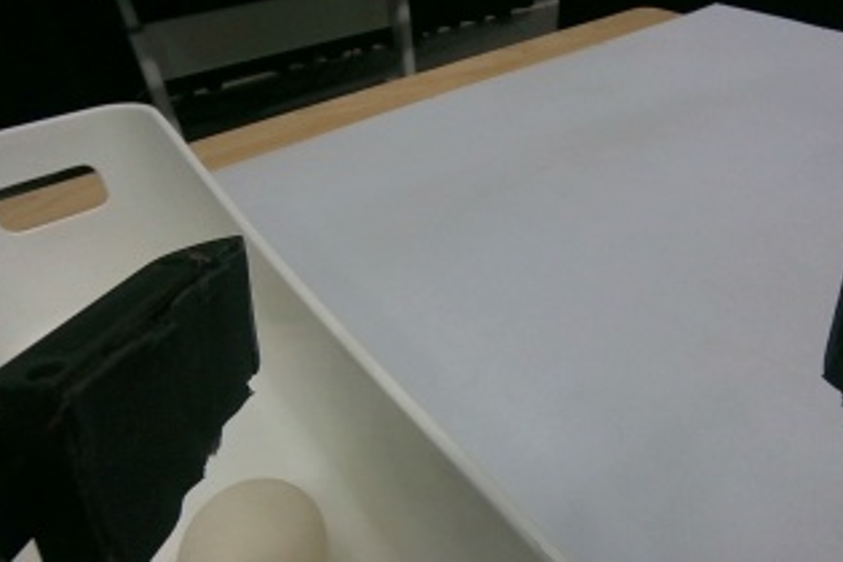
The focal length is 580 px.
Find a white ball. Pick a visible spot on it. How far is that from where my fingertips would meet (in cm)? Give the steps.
Where the fingertips would meet: at (536, 281), depth ≈ 11.4 cm
White ball: at (260, 523), depth ≈ 19.5 cm
Ahead = object depth - fingertip depth = 19.5 - 11.4 = 8.1 cm
Right of the fingertips ≈ -8.6 cm
Down from the fingertips ≈ 8.7 cm
Distance = √(ahead² + right² + down²) = √(8.1² + (-8.6)² + 8.7²) = 14.7 cm
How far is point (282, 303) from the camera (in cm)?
16.7
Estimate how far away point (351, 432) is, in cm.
16.2
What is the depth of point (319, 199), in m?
0.357
